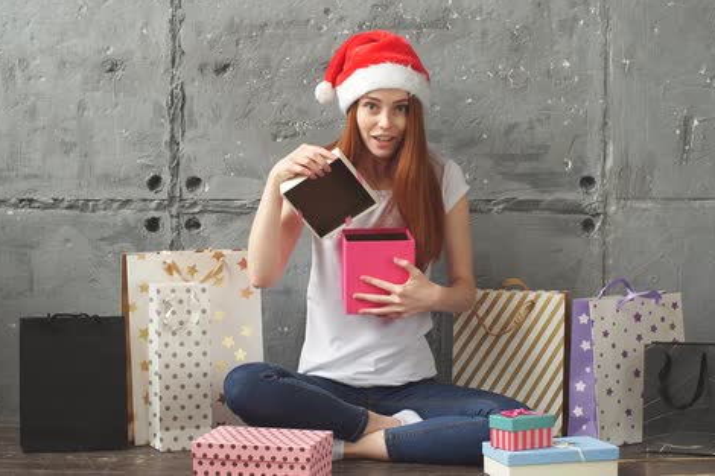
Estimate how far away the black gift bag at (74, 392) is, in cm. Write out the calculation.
Edge pixels: (73, 313), (73, 452)
True size ~ 36.8 cm
Apparent size = 452 - 313 = 139 px
Focal length ~ 1040 px
Distance from the camera = focal length * true size / apparent size = 1040 * 36.8 / 139 = 275.3 cm
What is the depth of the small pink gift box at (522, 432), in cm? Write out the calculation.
Edge pixels: (489, 425), (554, 425)
True size ~ 15.1 cm
Apparent size = 554 - 489 = 65 px
Distance from the camera = focal length * true size / apparent size = 1040 * 15.1 / 65 = 241.6 cm
